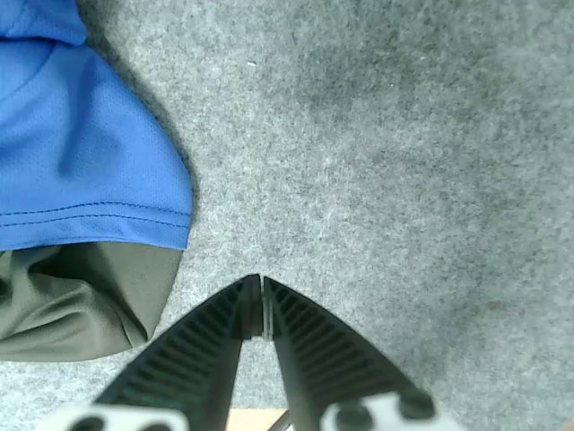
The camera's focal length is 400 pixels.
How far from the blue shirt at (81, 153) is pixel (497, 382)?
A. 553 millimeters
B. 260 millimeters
B. 260 millimeters
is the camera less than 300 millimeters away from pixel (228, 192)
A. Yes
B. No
A. Yes
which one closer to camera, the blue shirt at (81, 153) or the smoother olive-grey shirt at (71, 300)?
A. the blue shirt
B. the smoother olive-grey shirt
A. the blue shirt
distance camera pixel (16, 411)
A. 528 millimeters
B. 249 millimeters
B. 249 millimeters
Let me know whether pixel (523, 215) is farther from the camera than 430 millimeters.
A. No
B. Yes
A. No
